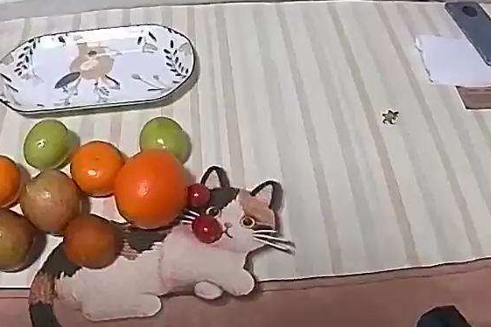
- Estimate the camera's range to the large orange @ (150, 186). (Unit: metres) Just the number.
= 0.547
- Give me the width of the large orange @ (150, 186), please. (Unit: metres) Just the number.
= 0.080
